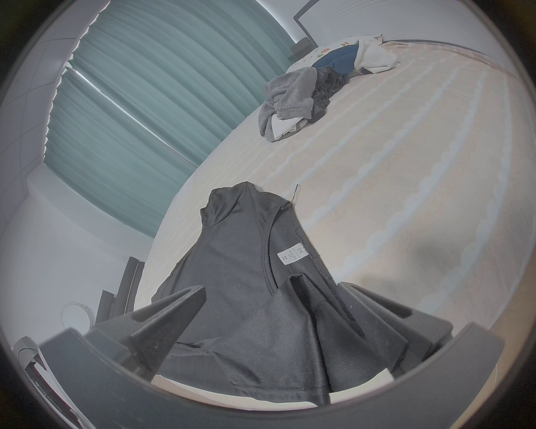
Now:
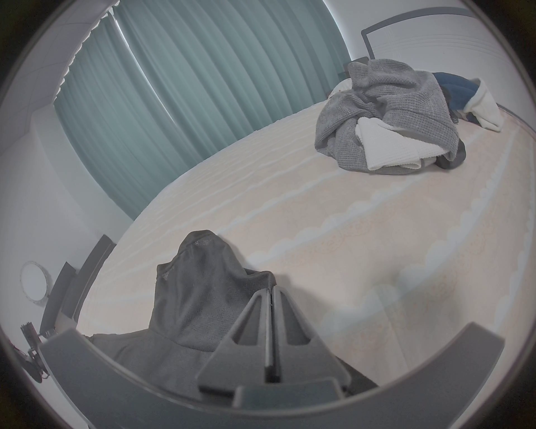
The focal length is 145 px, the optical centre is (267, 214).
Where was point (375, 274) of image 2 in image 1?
[270, 171]
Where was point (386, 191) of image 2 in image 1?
[281, 145]
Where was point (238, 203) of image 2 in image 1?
[231, 175]
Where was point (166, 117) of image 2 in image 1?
[155, 140]
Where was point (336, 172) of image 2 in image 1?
[267, 145]
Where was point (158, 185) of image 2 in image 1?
[166, 199]
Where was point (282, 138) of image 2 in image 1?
[249, 133]
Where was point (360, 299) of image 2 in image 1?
[266, 178]
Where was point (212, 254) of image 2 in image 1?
[224, 191]
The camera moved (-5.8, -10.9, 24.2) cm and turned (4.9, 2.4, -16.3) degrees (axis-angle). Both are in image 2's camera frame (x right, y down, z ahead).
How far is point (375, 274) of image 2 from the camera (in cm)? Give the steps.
Same point in image 1: (270, 171)
Lens distortion: too large to triangulate
Depth by eye: about 8.2 cm
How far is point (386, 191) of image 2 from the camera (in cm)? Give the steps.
Same point in image 1: (281, 145)
Lens distortion: too large to triangulate
Depth by eye: about 12.3 cm
